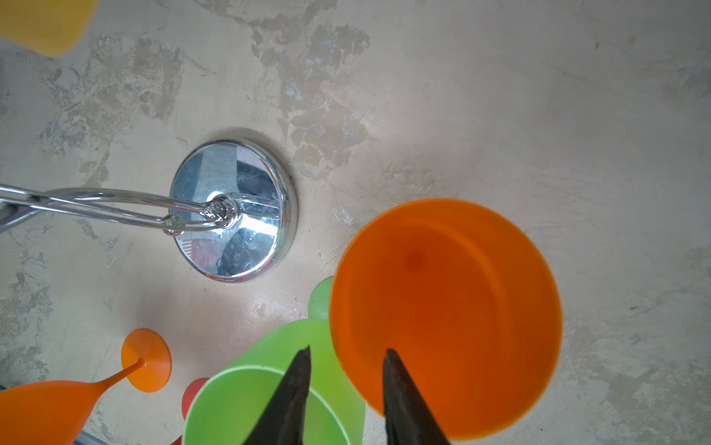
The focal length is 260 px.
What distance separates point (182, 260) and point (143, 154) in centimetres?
12.9

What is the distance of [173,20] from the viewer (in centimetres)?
29.3

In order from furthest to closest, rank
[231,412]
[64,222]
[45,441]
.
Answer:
[64,222], [45,441], [231,412]

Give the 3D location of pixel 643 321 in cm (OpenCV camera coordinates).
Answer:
(24.5, 7.8, 23.4)

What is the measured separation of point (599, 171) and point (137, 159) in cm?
48.3

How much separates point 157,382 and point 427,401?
363 mm

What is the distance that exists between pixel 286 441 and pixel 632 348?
31.3 centimetres

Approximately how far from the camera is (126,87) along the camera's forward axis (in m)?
0.308

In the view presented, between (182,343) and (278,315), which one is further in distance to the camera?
(182,343)

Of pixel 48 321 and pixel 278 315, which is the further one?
pixel 48 321

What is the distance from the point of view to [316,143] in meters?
0.273

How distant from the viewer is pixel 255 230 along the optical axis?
0.879 feet

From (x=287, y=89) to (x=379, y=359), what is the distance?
10.12 inches

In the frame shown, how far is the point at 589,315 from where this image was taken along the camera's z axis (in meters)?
0.241

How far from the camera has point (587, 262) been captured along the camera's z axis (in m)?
0.239

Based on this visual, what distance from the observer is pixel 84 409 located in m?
0.243

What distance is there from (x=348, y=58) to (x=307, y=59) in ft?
0.141

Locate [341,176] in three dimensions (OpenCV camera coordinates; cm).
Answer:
(-1.5, -4.4, 27.1)

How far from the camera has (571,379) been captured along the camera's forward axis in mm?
246

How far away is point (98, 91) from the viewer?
316 mm

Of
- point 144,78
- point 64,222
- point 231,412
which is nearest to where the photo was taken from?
point 231,412

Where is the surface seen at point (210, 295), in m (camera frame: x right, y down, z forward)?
(-0.171, 0.080, 0.304)

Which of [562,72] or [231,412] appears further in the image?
[562,72]
